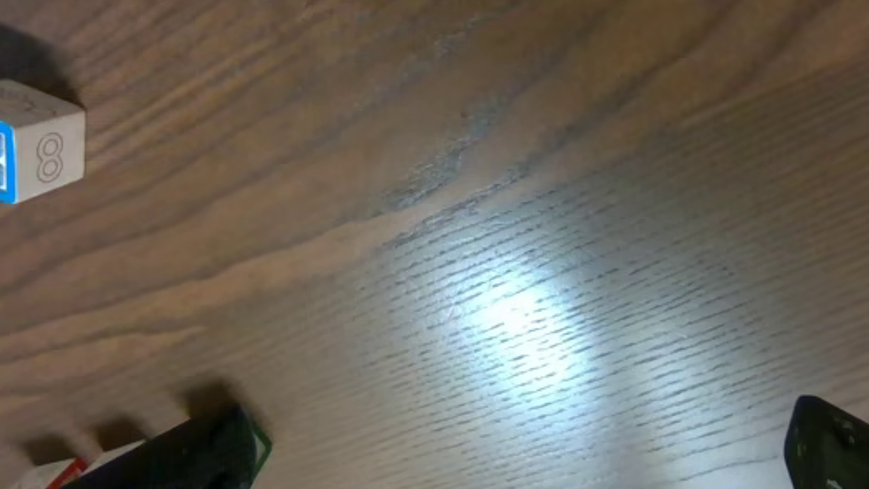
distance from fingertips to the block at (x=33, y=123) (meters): 0.199
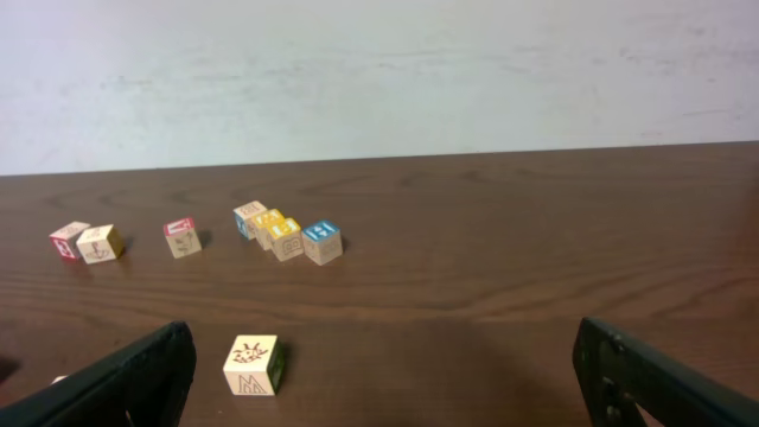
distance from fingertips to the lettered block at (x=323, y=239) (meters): 0.289
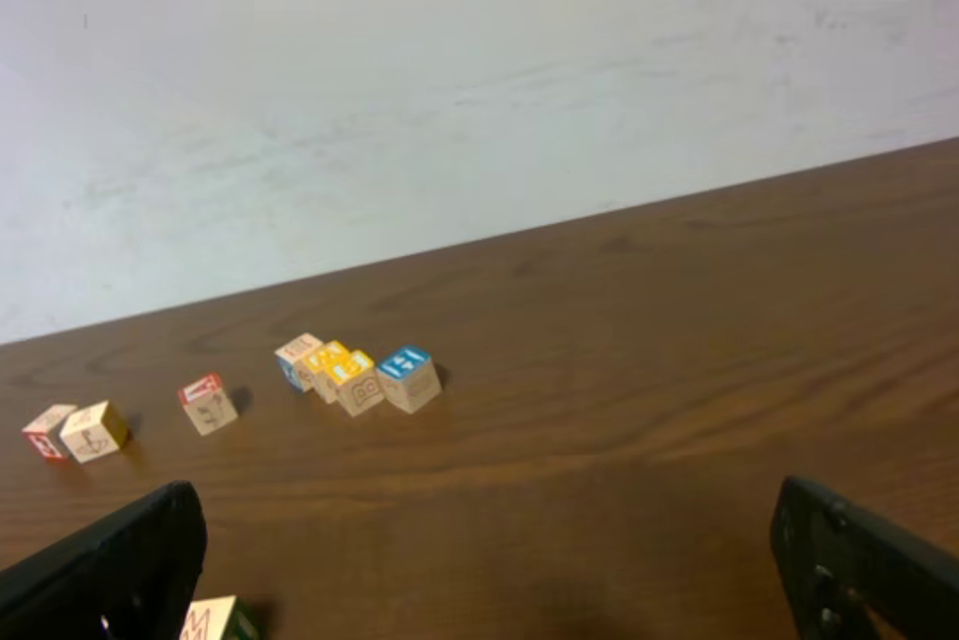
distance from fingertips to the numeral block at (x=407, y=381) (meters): 0.289
